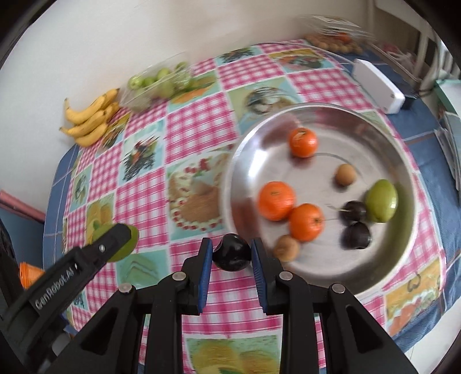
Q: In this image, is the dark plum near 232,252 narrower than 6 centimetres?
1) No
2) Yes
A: 2) Yes
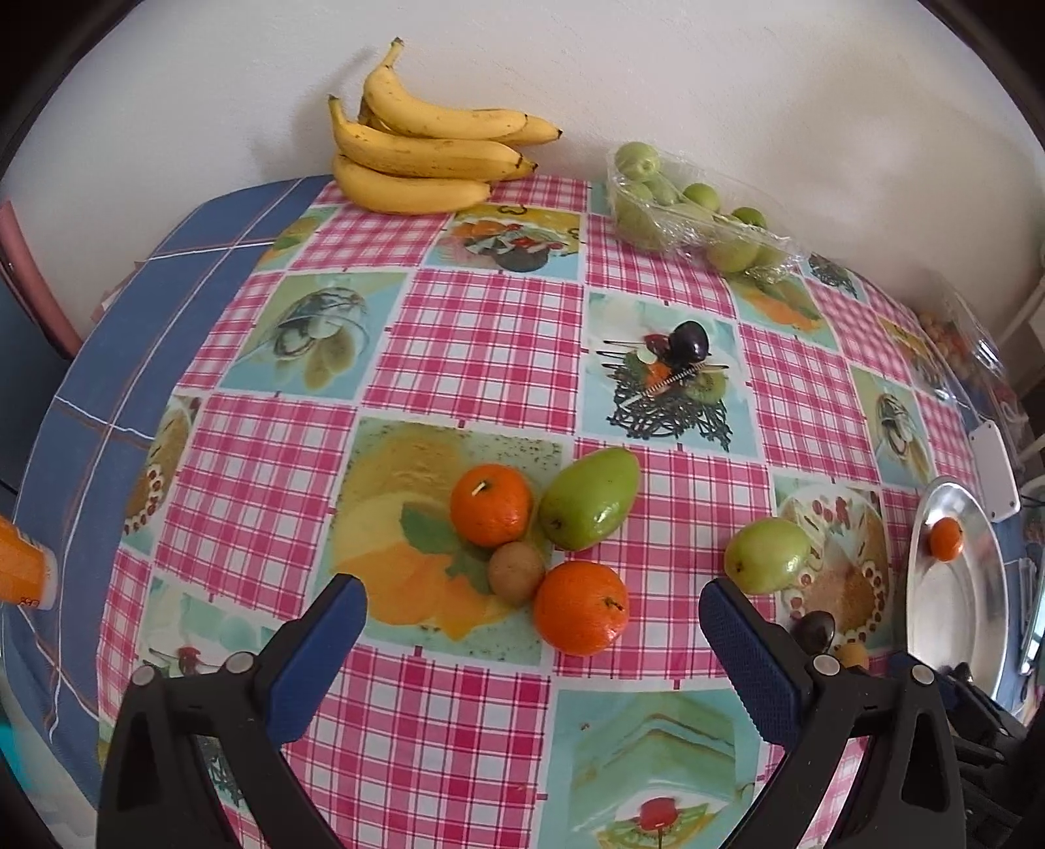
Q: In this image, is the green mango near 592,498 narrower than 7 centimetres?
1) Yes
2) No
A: 1) Yes
